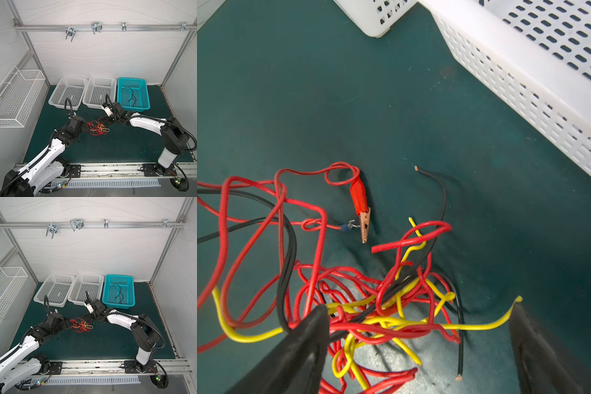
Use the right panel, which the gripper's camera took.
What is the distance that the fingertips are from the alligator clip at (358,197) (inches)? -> Close to 5.3 inches.
